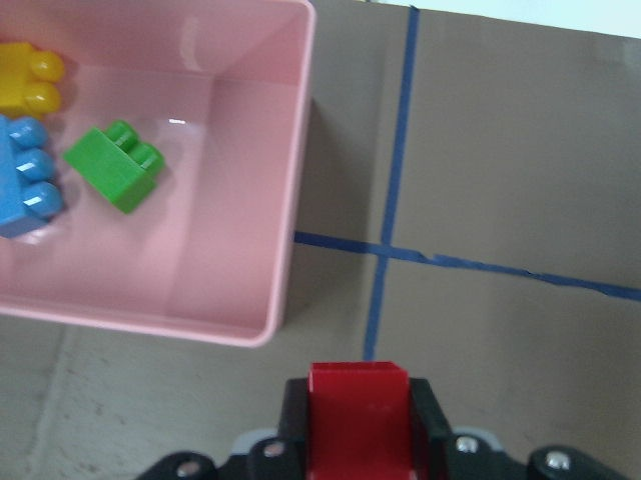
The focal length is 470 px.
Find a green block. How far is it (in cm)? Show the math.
Location: (121, 165)
Opposite edges: (94, 186), (138, 139)
Apparent size = √((138 - 94)² + (186 - 139)²) = 64 px
Actual size ≈ 5.6 cm
Depth = focal length · actual size / apparent size = 470 · 5.6 / 64 = 41.1 cm
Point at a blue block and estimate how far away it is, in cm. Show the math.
Location: (30, 199)
Opposite edges: (31, 118), (31, 230)
Apparent size = 230 - 118 = 112 px
Actual size ≈ 9.8 cm
Depth = focal length · actual size / apparent size = 470 · 9.8 / 112 = 41.1 cm
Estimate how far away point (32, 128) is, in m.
0.40
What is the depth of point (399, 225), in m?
0.40
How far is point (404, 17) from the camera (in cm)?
44.2
